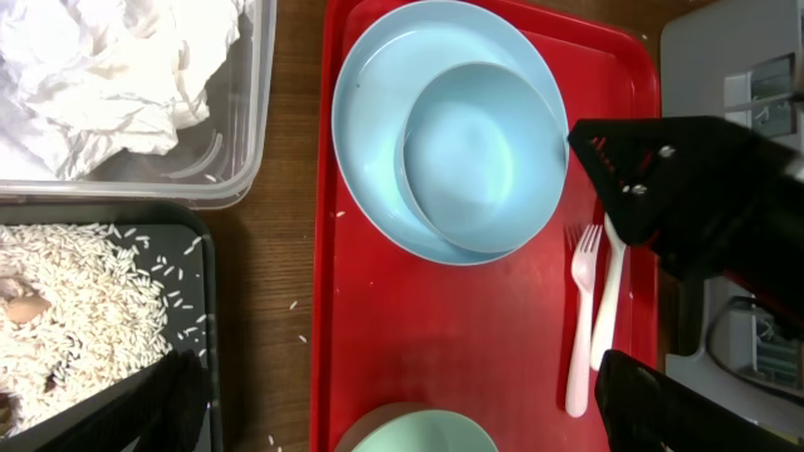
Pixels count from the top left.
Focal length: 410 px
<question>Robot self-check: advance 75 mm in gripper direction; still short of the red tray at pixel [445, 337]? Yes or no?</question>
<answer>yes</answer>
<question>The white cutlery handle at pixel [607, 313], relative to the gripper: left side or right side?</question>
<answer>right</answer>
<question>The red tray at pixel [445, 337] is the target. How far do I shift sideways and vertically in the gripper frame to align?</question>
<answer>Go 3 cm right and 13 cm down.</answer>
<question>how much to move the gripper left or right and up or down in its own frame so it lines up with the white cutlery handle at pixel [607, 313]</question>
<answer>It's 17 cm right and 14 cm down.</answer>
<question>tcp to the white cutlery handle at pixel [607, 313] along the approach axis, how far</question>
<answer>The white cutlery handle at pixel [607, 313]: 20 cm.</answer>
